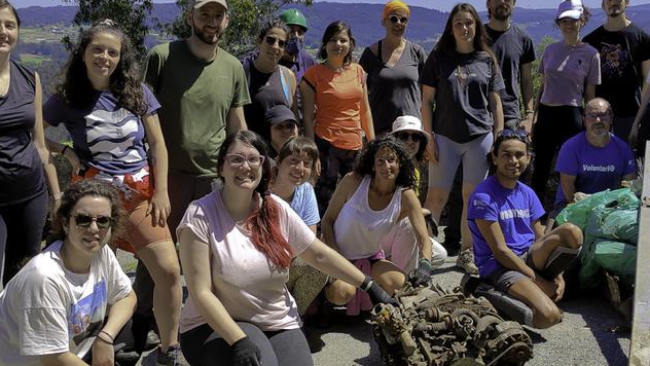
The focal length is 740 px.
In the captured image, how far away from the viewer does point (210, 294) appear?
3238mm

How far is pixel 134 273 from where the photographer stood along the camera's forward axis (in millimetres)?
6154

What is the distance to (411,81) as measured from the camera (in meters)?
5.80

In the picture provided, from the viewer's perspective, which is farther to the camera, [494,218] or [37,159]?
[494,218]

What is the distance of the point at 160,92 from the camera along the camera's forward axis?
14.0 ft

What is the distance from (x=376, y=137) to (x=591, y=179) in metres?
1.66

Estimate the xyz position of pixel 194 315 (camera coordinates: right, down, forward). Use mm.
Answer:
(-601, 612, 3443)

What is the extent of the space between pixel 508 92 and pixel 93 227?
3.96 metres

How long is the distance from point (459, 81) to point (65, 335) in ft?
12.2

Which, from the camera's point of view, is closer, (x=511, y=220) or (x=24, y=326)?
(x=24, y=326)

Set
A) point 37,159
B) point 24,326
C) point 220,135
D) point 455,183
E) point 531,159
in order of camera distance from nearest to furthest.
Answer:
point 24,326, point 37,159, point 220,135, point 531,159, point 455,183

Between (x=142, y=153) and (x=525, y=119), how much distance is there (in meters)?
3.72

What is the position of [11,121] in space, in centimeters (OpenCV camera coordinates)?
(-145, -28, 347)

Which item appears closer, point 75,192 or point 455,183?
point 75,192

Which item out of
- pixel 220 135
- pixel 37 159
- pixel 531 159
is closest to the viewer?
pixel 37 159

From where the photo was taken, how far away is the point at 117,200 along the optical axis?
3.14 metres

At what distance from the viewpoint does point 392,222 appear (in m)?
4.65

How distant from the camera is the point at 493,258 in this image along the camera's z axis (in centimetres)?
462

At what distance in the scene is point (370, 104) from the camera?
5.89m

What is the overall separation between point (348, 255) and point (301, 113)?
4.52ft

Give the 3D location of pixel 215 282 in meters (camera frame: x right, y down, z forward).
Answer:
(-0.50, 0.45, 3.39)

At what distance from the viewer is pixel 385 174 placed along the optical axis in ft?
15.0

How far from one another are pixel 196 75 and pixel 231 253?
132 centimetres
